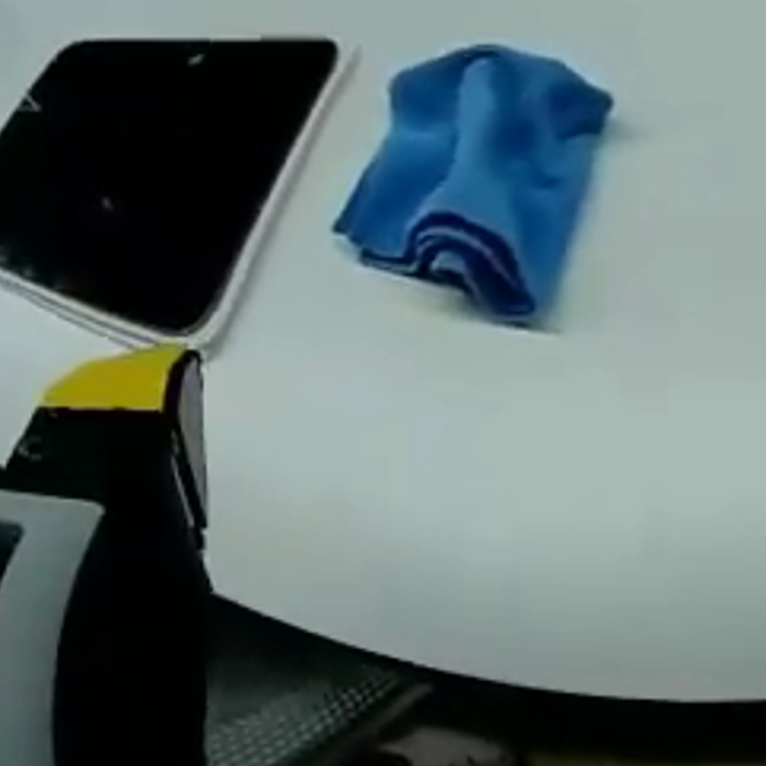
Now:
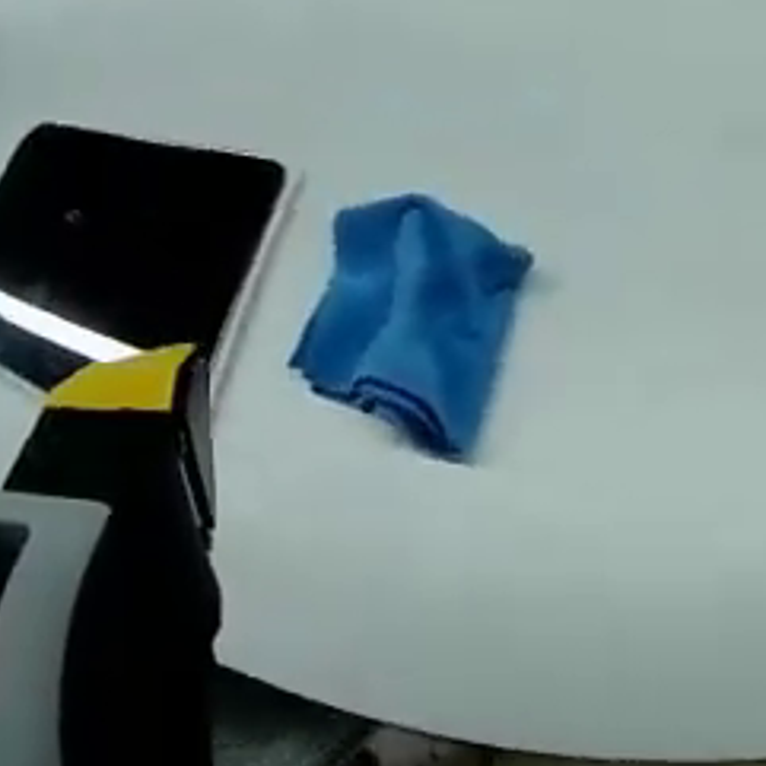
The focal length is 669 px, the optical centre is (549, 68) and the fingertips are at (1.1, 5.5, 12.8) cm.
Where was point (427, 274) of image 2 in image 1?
[497, 118]
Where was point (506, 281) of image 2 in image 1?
[585, 123]
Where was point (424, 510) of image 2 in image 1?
[483, 394]
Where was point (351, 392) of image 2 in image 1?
[406, 253]
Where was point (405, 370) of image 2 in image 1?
[476, 203]
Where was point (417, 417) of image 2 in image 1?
[489, 264]
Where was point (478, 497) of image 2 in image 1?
[548, 375]
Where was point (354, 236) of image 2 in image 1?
[412, 95]
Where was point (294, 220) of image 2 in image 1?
[344, 93]
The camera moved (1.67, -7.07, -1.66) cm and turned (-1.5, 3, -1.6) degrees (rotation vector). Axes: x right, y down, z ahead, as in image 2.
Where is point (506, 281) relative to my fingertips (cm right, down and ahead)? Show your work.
In image 1: (585, 123)
Lens distortion: small
Without the rotation = (585, 123) rotated by (1.5, -3, 1.6) degrees = (549, 106)
Shift in y = 106 - 281 = -175 px
Pixels from centre = 106 - 68 = 38 px
Depth = (focal length * move down - pixels from centre * move ahead) / shift = (669 * (-7.07) - 38 * (-1.66)) / (-175) = (-4729.83 - (-63.08)) / (-175) = -4666.75 / (-175) = 26.7 cm
Right of the camera: about -1.8 cm
Down from the camera: about 8.8 cm
From the fingertips = (right, down, depth) - fingertips = (-1.8, 8.8, 26.7) - (1.1, 5.5, 12.8) = (-2.9, 3.3, 13.9) cm
Would closing now pinch that exact spot? no
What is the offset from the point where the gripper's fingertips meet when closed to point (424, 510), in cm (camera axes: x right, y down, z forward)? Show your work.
In image 1: (483, 394)
Lens distortion: too large to triangulate
Estimated depth: about 20.0 cm
Right of the camera: about -4.5 cm
Down from the camera: about 15.9 cm
From the fingertips = (right, down, depth) - fingertips = (-4.5, 15.9, 20.0) - (1.1, 5.5, 12.8) = (-5.6, 10.4, 7.2) cm
Would closing now pinch that exact spot? no
